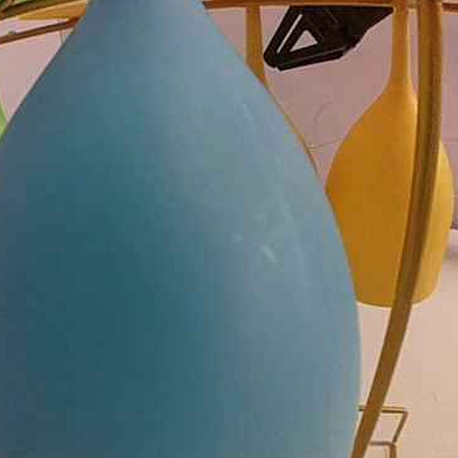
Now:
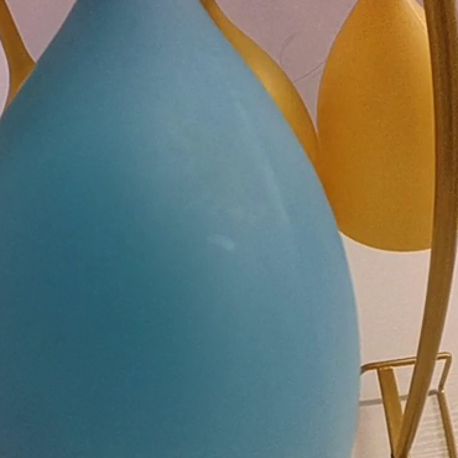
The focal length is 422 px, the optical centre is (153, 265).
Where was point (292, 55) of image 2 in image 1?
[325, 119]
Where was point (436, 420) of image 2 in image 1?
out of view
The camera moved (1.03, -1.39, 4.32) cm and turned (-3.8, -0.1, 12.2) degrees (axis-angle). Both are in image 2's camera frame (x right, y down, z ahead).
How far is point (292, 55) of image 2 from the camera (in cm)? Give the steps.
Match in image 1: (325, 119)
Lens distortion: too large to triangulate
Depth by eye ≈ 58.3 cm
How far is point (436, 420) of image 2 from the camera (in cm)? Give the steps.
Match in image 1: out of view, so can't triangulate
Depth by eye ≈ 25.2 cm
